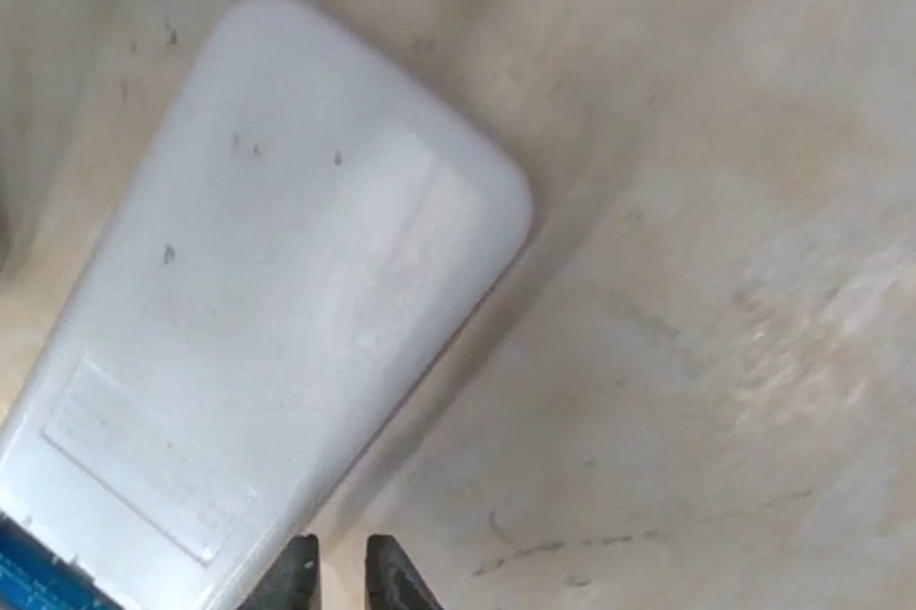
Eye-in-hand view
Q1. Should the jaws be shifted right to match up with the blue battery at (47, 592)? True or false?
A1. false

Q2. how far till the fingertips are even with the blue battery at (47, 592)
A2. Counting only the direction the gripper points, the blue battery at (47, 592) is ahead of the jaw tips by 0.7 cm.

